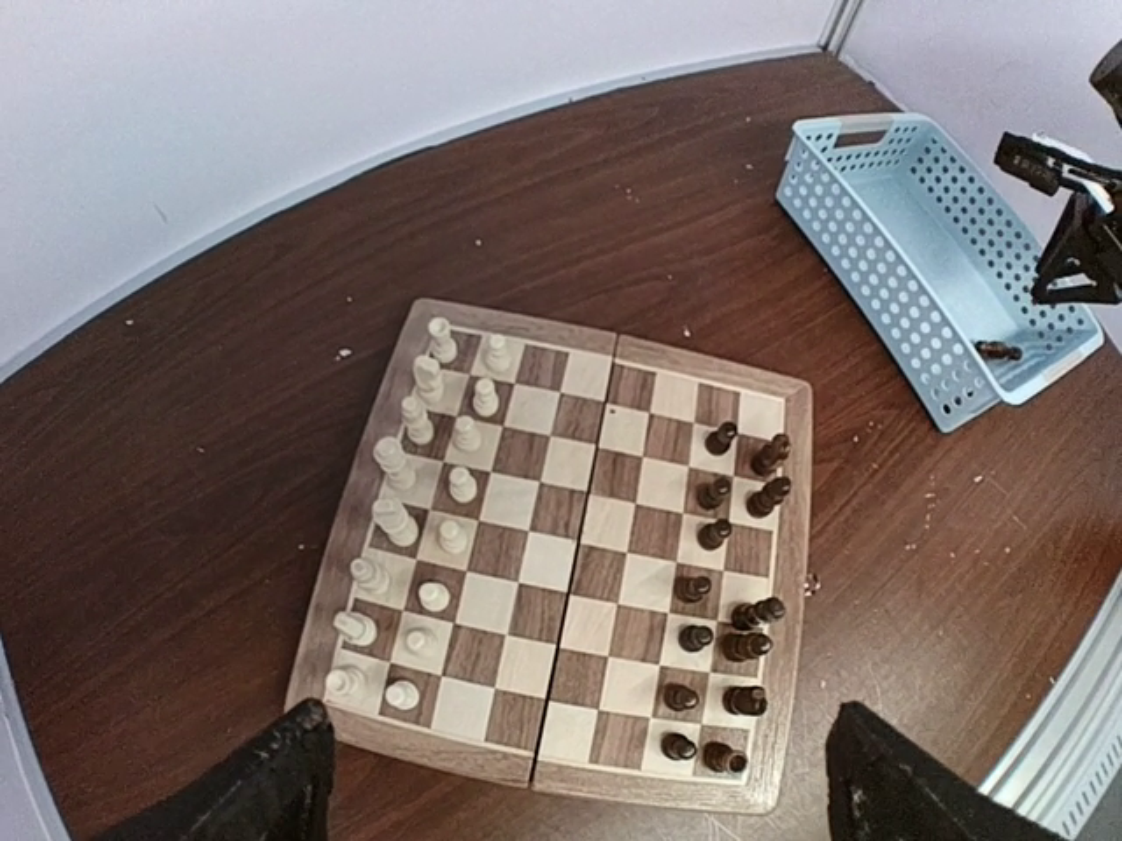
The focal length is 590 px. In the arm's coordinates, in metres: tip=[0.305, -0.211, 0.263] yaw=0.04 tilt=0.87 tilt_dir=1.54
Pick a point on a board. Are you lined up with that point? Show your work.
Board: at (547, 666)
Going straight down, the gripper lands at: (546, 714)
Gap right in the picture ≈ 0.000 m
Gap up in the picture ≈ 0.027 m
Picture right, in the arm's axes = (cos(yaw), sin(yaw)) = (cos(0.04), sin(0.04)) = (0.999, 0.040)
Picture up, in the arm's axes = (-sin(yaw), cos(yaw)) = (-0.040, 0.999)
Move = gap right · picture right + gap up · picture up = 0.000 · (0.999, 0.040) + 0.027 · (-0.040, 0.999) = (-0.001, 0.027) m
Target = tip + move = (0.305, -0.211) + (-0.001, 0.027) = (0.304, -0.184) m
Length of the move = √((-0.001)² + 0.027²) = 0.027 m
Lined up (within 0.02 m)? 0.027 ≥ 0.02, so no
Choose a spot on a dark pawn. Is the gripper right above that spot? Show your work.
Dark pawn: at (761, 503)
Going straight down, the gripper lands at: (546, 714)
Gap right in the picture ≈ 0.125 m
Gap up in the picture ≈ 0.119 m
Picture right, in the arm's axes = (cos(yaw), sin(yaw)) = (cos(0.04), sin(0.04)) = (0.999, 0.040)
Picture up, in the arm's axes = (-sin(yaw), cos(yaw)) = (-0.040, 0.999)
Move = gap right · picture right + gap up · picture up = 0.125 · (0.999, 0.040) + 0.119 · (-0.040, 0.999) = (0.120, 0.124) m
Target = tip + move = (0.305, -0.211) + (0.120, 0.124) = (0.425, -0.087) m
Length of the move = √(0.120² + 0.124²) = 0.173 m
Lined up (within 0.02 m)? 0.173 ≥ 0.02, so no
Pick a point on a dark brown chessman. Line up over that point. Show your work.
Dark brown chessman: at (774, 454)
Going straight down, the gripper lands at: (546, 714)
Gap right in the picture ≈ 0.131 m
Gap up in the picture ≈ 0.146 m
Picture right, in the arm's axes = (cos(yaw), sin(yaw)) = (cos(0.04), sin(0.04)) = (0.999, 0.040)
Picture up, in the arm's axes = (-sin(yaw), cos(yaw)) = (-0.040, 0.999)
Move = gap right · picture right + gap up · picture up = 0.131 · (0.999, 0.040) + 0.146 · (-0.040, 0.999) = (0.125, 0.151) m
Target = tip + move = (0.305, -0.211) + (0.125, 0.151) = (0.430, -0.060) m
Length of the move = √(0.125² + 0.151²) = 0.196 m
Already lined up (within 0.02 m)? 0.196 ≥ 0.02, so no
